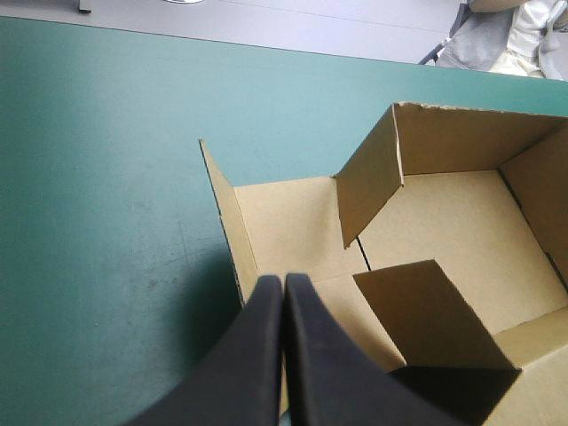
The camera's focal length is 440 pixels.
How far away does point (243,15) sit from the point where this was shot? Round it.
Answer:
It's 204cm away.
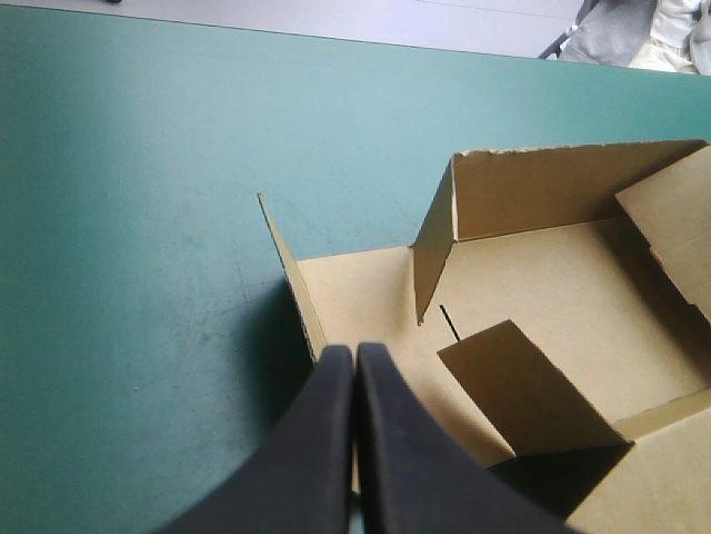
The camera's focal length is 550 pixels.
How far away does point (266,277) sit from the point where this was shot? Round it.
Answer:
It's 42cm away.
